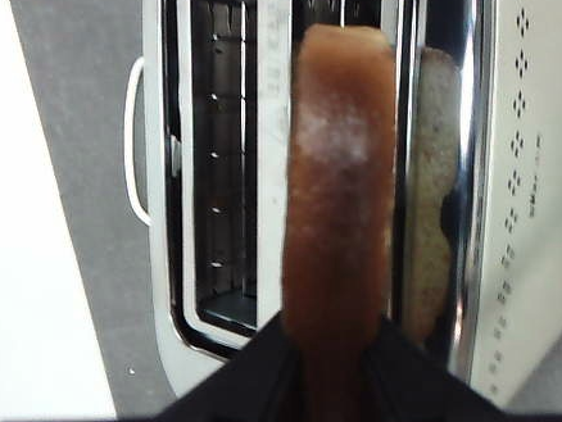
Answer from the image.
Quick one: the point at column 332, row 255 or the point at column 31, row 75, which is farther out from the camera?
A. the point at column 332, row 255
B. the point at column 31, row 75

B. the point at column 31, row 75

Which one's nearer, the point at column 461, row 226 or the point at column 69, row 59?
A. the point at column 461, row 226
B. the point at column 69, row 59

A. the point at column 461, row 226

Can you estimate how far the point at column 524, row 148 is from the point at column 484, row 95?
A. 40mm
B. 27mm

A. 40mm

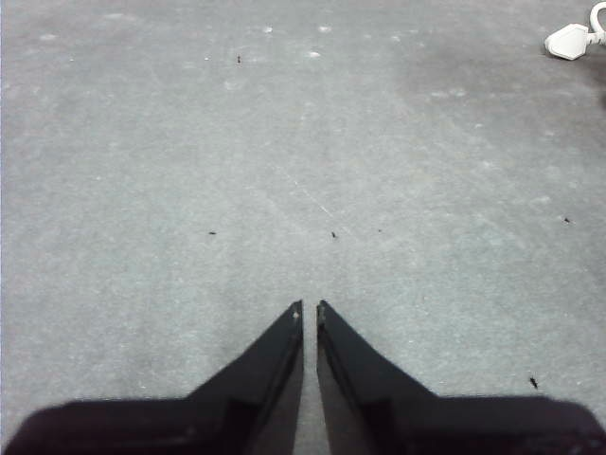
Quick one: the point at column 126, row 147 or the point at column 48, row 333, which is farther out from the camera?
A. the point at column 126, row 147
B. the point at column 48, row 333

A. the point at column 126, row 147

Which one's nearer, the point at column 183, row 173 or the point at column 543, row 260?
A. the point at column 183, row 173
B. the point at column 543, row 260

B. the point at column 543, row 260

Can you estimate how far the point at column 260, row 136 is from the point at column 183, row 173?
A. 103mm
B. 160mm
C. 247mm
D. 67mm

D. 67mm

